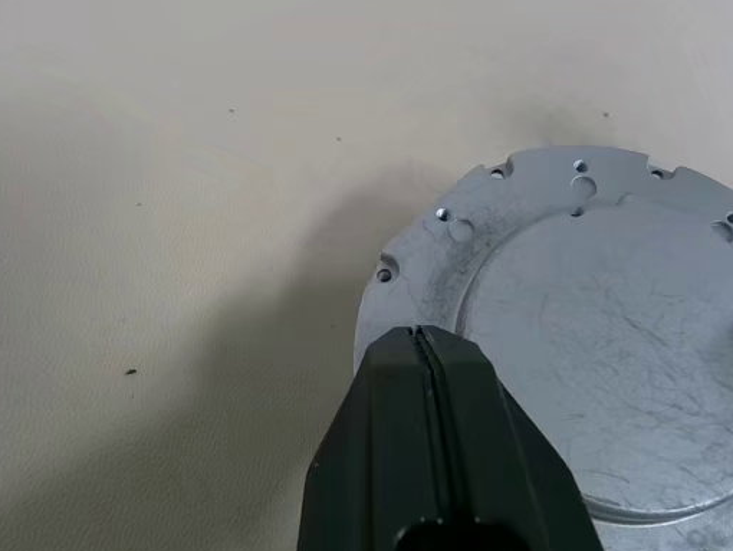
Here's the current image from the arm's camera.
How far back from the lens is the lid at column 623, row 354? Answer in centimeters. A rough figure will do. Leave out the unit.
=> 10
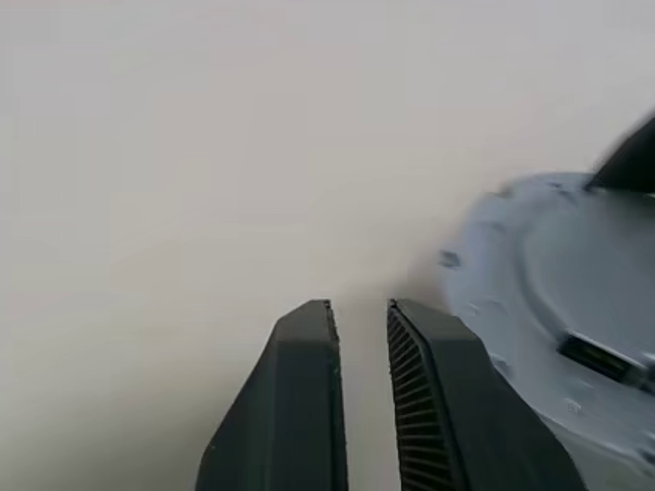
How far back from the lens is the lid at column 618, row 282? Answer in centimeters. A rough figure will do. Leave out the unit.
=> 15
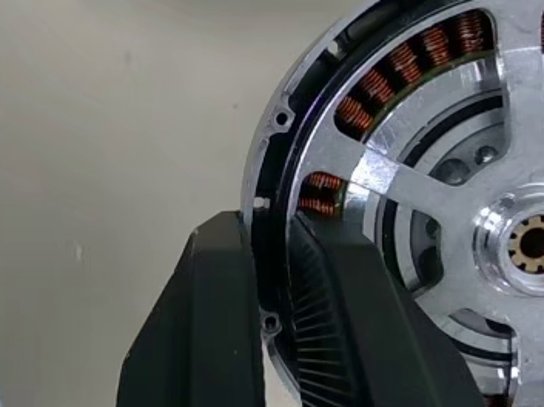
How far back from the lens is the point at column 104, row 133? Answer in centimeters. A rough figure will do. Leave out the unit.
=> 14
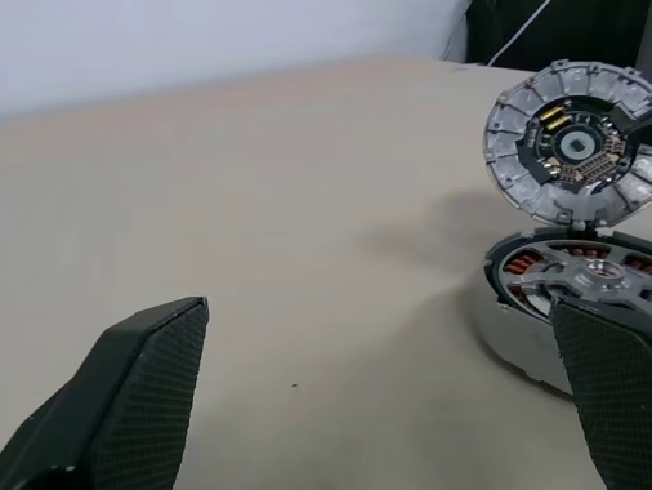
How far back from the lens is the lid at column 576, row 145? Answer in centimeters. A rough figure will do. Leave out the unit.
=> 24
